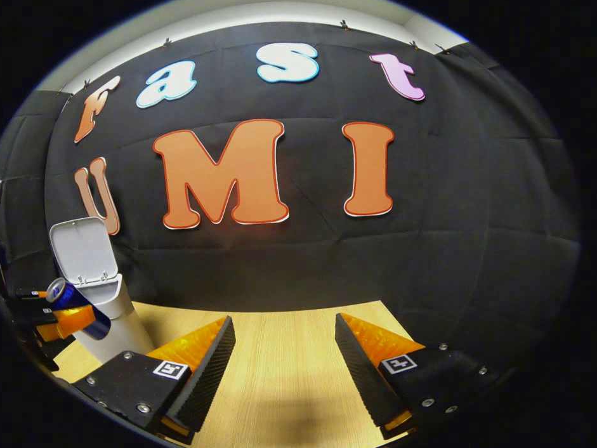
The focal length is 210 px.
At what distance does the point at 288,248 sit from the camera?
558 millimetres

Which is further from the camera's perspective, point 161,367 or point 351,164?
point 351,164

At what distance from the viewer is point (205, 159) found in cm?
45.7

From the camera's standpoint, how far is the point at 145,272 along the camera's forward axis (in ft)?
1.721

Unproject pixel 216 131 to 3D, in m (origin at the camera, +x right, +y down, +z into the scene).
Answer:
(-0.205, -0.276, 0.447)

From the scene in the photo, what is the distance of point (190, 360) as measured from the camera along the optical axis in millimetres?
71

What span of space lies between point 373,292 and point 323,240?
0.312 meters

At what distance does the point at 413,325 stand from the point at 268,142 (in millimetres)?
1020

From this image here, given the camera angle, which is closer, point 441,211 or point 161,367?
point 161,367

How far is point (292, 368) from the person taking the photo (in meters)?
0.371

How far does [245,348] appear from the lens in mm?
438

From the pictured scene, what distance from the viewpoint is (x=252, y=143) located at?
1.525ft

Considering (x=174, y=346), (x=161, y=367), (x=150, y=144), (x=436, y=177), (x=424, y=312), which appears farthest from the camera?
(x=424, y=312)

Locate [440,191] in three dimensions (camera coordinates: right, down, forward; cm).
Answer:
(50.8, -13.2, 58.4)

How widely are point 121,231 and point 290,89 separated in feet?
2.351

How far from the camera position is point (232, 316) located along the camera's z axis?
0.587 m

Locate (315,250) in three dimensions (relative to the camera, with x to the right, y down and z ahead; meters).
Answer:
(0.050, 0.085, 0.572)

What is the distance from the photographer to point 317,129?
488 mm

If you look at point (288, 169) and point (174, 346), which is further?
point (288, 169)

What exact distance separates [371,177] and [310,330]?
0.540 metres

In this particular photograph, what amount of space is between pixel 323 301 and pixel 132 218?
0.693 metres

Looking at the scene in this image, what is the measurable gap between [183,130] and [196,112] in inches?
2.76

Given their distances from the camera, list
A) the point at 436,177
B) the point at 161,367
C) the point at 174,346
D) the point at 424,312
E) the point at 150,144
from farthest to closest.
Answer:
the point at 424,312 > the point at 436,177 > the point at 150,144 > the point at 174,346 > the point at 161,367
